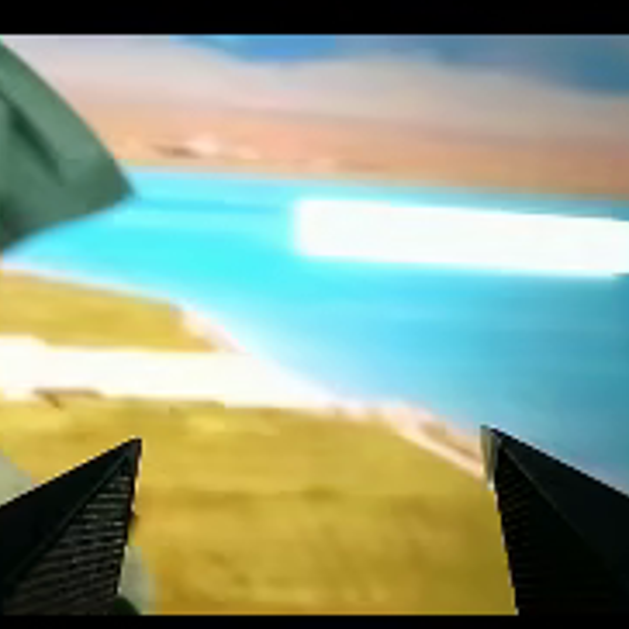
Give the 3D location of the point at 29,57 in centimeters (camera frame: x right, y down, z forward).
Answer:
(-13.2, -11.9, 38.6)

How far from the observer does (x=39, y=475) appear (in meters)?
0.37

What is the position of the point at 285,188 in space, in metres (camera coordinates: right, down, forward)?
(-0.014, -0.061, 0.405)

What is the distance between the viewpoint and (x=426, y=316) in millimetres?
416

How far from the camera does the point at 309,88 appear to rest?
1.347 ft

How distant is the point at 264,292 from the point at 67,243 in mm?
94

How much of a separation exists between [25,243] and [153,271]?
0.193 ft

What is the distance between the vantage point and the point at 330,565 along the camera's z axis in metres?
0.40

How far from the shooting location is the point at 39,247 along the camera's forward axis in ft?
1.25

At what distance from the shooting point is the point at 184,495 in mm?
387

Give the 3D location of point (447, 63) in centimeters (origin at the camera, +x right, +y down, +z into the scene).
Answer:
(6.7, -12.7, 42.5)

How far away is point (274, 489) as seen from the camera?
15.57 inches

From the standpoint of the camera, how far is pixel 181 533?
1.264ft

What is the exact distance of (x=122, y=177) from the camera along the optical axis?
1.281ft

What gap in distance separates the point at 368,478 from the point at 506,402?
8.2cm

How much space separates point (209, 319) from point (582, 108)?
0.738 feet

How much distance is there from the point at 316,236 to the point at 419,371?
85 millimetres

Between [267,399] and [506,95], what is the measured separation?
0.20 meters
